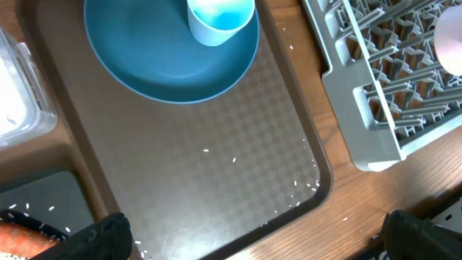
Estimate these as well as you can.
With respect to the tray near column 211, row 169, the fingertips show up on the right side of the frame.
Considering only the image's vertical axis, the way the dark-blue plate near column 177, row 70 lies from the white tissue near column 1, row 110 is up.
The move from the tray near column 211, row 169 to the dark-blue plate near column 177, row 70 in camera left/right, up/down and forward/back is 45mm to the left, 132mm up and 8mm back.
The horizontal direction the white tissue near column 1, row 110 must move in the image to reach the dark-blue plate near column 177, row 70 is right.
